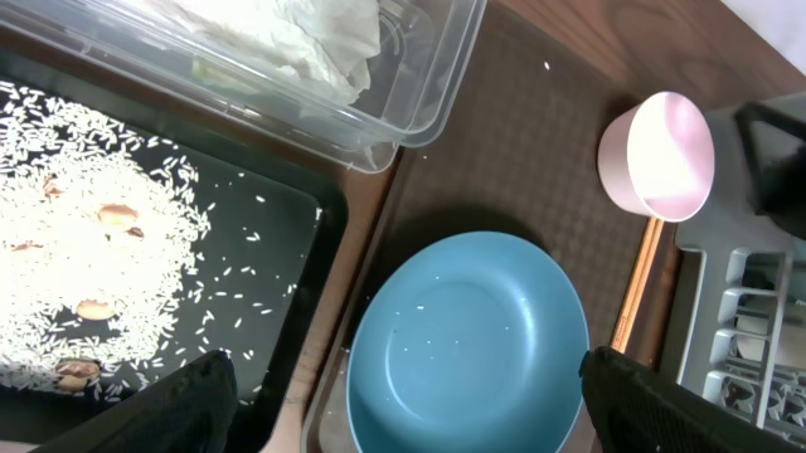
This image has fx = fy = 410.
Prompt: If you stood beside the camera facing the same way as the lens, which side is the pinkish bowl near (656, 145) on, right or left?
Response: right

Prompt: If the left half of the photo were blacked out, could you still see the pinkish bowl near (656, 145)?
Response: yes

